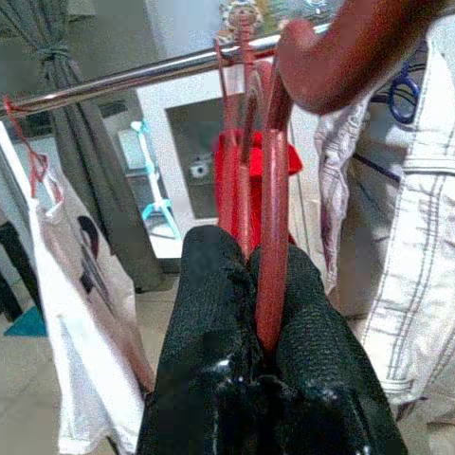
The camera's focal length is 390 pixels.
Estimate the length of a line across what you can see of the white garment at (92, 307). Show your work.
Real size ≈ 32.9 cm
Endpoints: (79, 199), (109, 435)
Size in the image = sqrt((109 - 79)^2 + (435 - 199)^2) = 238 px
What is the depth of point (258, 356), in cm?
6.1
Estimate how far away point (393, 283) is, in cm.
31.6
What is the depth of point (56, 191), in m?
0.528
